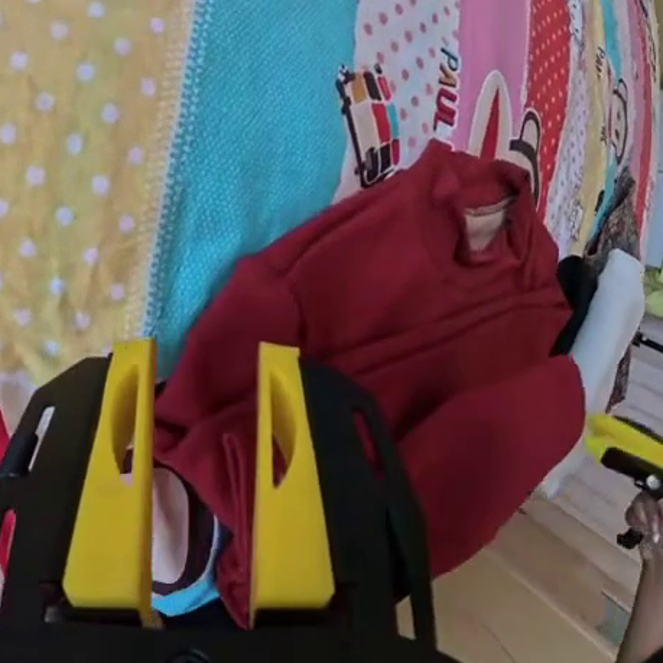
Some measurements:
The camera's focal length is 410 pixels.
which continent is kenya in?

kenya is in africa.

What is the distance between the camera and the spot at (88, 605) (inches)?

Roughly 1.9 inches from the viewpoint.

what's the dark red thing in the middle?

it's a piece of clothing that looks like a sweatshirt.

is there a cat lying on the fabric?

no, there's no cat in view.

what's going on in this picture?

a black and yellow gripper is reaching over a colorful patterned bed cover with some clothes on it, and part of a person's arm and another yellow and black tool show at the right.

